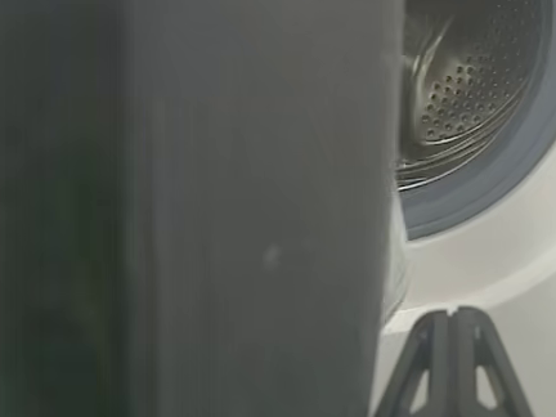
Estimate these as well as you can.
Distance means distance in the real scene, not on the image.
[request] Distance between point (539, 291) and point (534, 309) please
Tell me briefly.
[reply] Approximately 0.7 inches.
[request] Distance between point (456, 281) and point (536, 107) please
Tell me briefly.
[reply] Approximately 6.1 inches.
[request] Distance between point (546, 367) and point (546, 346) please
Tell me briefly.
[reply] Approximately 0.9 inches.
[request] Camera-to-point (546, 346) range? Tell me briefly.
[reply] About 19.7 inches from the camera.
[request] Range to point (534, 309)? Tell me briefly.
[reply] I'd say 19.1 inches.
